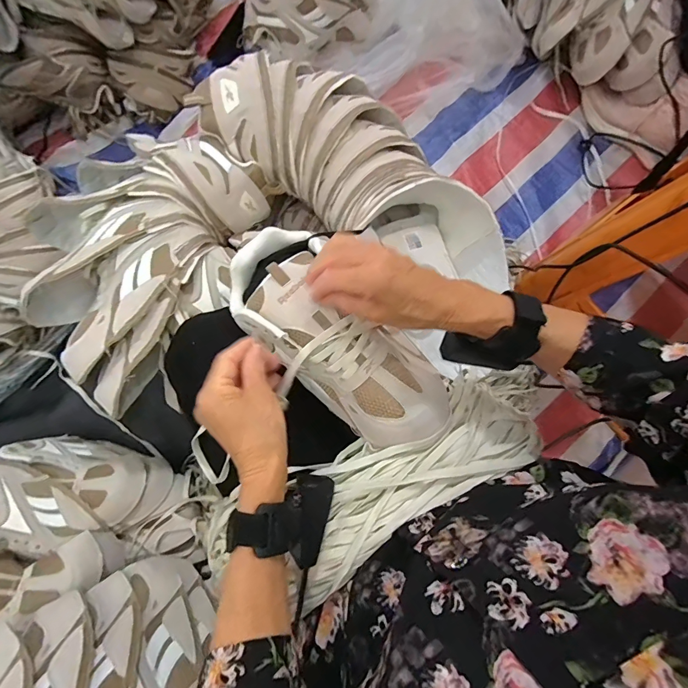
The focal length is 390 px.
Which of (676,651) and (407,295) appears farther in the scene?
(407,295)

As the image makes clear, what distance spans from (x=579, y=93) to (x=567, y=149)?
0.414 ft

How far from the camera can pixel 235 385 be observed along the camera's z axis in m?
0.32

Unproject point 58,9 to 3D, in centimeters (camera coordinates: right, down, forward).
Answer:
(-47.8, -56.0, 64.5)

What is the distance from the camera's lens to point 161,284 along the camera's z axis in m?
0.46

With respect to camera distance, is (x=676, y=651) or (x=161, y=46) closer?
(x=676, y=651)

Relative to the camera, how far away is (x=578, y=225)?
77.5 centimetres

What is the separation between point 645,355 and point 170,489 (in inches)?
23.42

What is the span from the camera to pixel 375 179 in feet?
1.60

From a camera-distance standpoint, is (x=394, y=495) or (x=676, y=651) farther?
(x=394, y=495)

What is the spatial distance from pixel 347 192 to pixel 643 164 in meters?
0.70

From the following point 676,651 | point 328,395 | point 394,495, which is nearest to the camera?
point 676,651

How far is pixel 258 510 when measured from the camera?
0.28 meters

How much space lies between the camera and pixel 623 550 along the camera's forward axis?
0.20 m

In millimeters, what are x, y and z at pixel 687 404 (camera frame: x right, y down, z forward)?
(233, 41, 261)

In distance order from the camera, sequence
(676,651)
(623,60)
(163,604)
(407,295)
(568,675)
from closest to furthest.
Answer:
(676,651)
(568,675)
(407,295)
(163,604)
(623,60)

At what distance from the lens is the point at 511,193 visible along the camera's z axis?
2.591 feet

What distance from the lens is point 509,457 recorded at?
1.165 feet

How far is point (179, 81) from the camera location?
0.76 m

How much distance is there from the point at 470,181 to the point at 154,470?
77.9 centimetres

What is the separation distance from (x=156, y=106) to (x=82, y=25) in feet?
0.49

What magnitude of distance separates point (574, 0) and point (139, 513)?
3.647 feet

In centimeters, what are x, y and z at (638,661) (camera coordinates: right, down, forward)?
(10.0, 10.8, 13.1)
